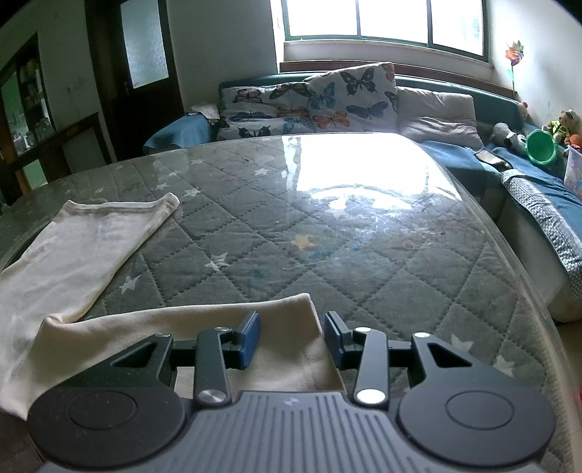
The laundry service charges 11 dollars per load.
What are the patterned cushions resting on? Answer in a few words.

On the blue sofa

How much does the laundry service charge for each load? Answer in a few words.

11 dollars

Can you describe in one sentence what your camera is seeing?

A piece of cream fabric lies on a table with a grey quilted, star-patterned top, with my black gripper in front and a blue sofa with patterned cushions by a window behind.

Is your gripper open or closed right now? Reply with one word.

Open

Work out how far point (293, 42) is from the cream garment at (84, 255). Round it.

Just about 250 centimetres.

